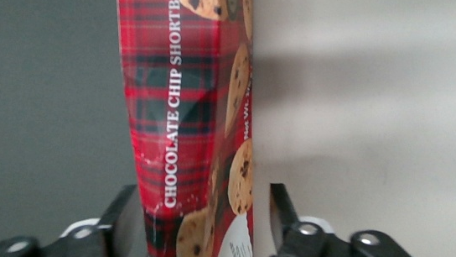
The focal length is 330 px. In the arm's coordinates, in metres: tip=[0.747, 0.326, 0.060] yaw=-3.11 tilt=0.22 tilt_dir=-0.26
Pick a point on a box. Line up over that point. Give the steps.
Box: pixel (181, 92)
Going straight down, the gripper lands at: (209, 179)
Offset right in the image ≈ 0.011 m, ignoring height (the point only appears left of the landing spot because of the viewpoint)
Offset up in the image ≈ 0.057 m
Image right, in the arm's axes = (cos(yaw), sin(yaw)) = (cos(-3.11), sin(-3.11)) = (-1.000, -0.032)
Image up, in the arm's axes = (-sin(yaw), cos(yaw)) = (0.032, -1.000)
Move = offset right × image right + offset up × image up = 0.011 × (-1.000, -0.032) + 0.057 × (0.032, -1.000) = (-0.009, -0.057) m
New position = tip + move = (0.747, 0.326) + (-0.009, -0.057) = (0.738, 0.269) m
Length of the move = √((-0.009)² + (-0.057)²) = 0.058 m
Lined up already (within 0.02 m)? 0.058 ≥ 0.02, so no
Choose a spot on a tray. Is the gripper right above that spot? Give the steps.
Tray: pixel (374, 92)
Going straight down, the gripper lands at: (209, 179)
Offset right in the image ≈ 0.083 m
Offset up in the image ≈ 0.049 m
Image right, in the arm's axes = (cos(yaw), sin(yaw)) = (cos(-3.11), sin(-3.11)) = (-1.000, -0.032)
Image up, in the arm's axes = (-sin(yaw), cos(yaw)) = (0.032, -1.000)
Move = offset right × image right + offset up × image up = 0.083 × (-1.000, -0.032) + 0.049 × (0.032, -1.000) = (-0.081, -0.052) m
New position = tip + move = (0.747, 0.326) + (-0.081, -0.052) = (0.666, 0.274) m
Length of the move = √((-0.081)² + (-0.052)²) = 0.096 m
Lined up (within 0.02 m)? 0.096 ≥ 0.02, so no
